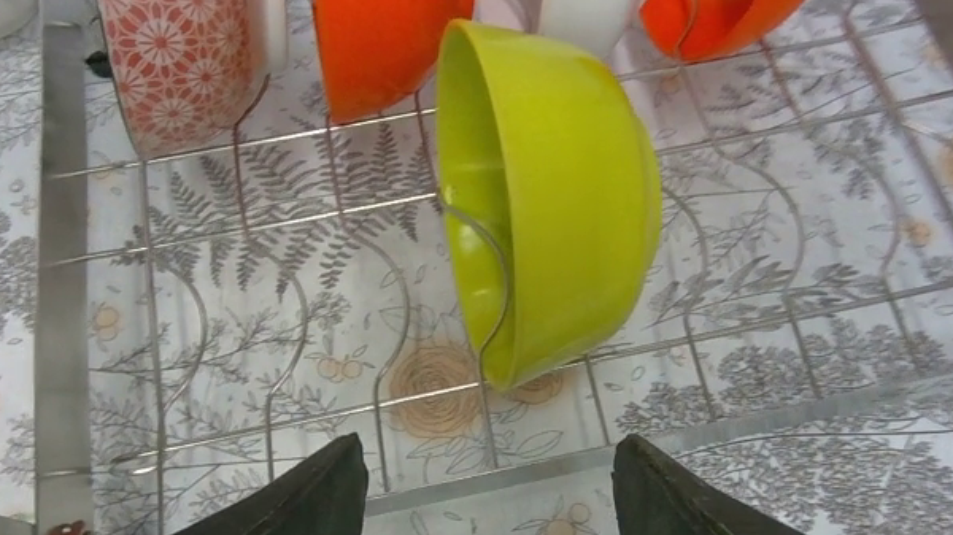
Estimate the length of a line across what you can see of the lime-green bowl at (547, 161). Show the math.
Actual span ≈ 8.9 cm
Edge pixels: (534, 36), (569, 360)
Apparent span = √((569 − 534)² + (360 − 36)²) = 326 px
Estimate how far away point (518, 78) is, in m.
0.171
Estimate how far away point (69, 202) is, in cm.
25.3
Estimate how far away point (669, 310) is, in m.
0.303
